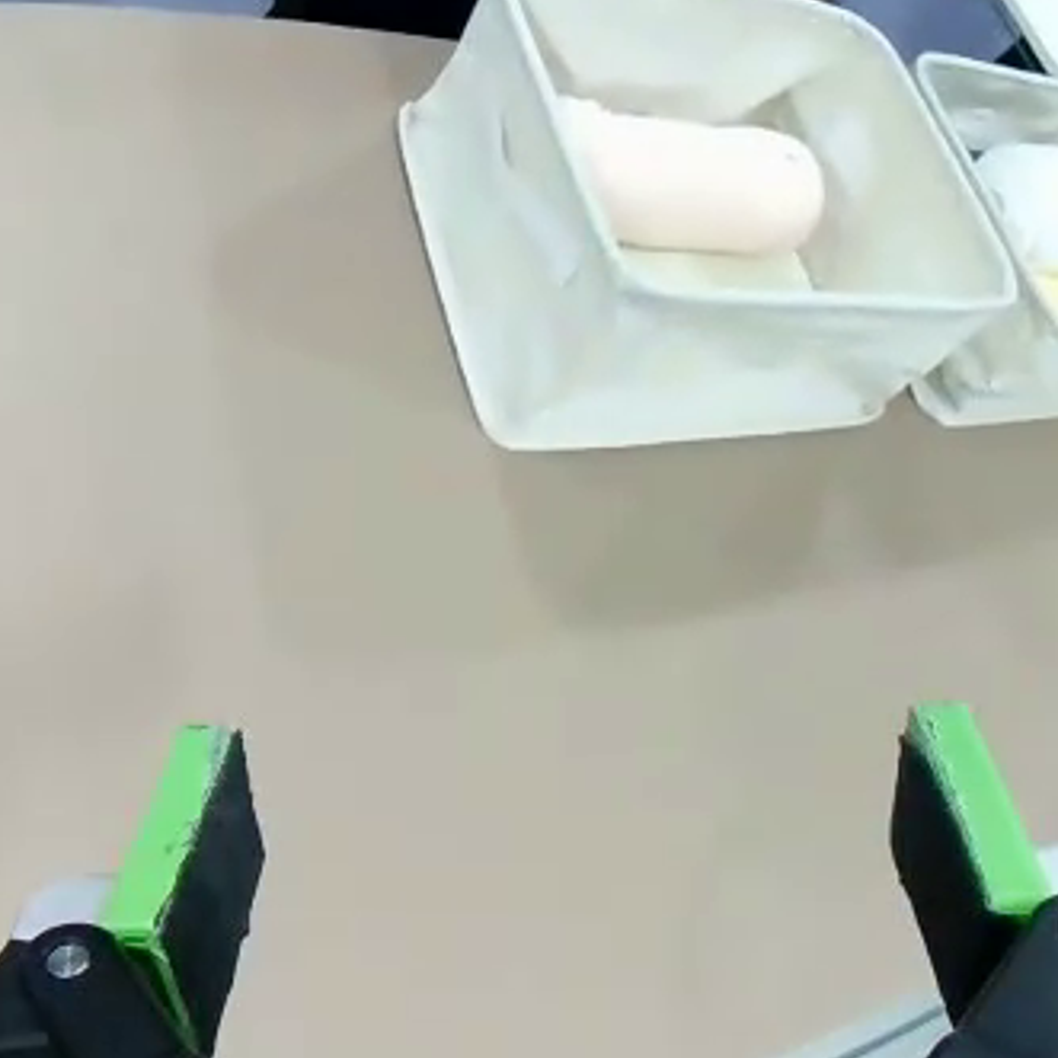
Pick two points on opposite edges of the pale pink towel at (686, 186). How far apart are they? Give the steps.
Actual size ≈ 7.5 cm
Edges: (676, 252), (696, 122)
Size in pixels = √((696 - 676)² + (252 - 122)²) = 132 px
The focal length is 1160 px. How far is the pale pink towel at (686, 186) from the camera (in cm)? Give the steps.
Distance from the camera = focal length · actual size / size in pixels = 1160 · 7.5 / 132 = 65.9 cm
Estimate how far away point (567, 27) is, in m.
0.60
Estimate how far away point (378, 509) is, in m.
0.51
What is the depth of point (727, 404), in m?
0.59
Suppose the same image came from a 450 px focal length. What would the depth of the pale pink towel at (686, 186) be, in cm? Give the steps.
Distance from the camera = focal length · actual size / size in pixels = 450 · 7.5 / 132 = 25.6 cm
